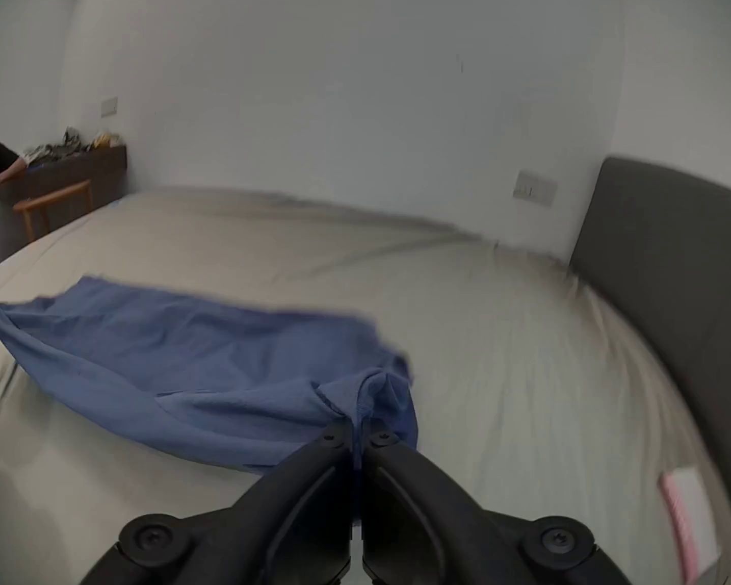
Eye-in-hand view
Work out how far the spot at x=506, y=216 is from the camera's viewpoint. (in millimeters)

1033 mm

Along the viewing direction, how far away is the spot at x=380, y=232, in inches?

35.2 in

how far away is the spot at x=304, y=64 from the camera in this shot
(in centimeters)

86.0 cm

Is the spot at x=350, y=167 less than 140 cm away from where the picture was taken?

yes

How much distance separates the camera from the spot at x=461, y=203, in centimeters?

104.4 cm

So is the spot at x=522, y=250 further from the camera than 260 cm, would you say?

no

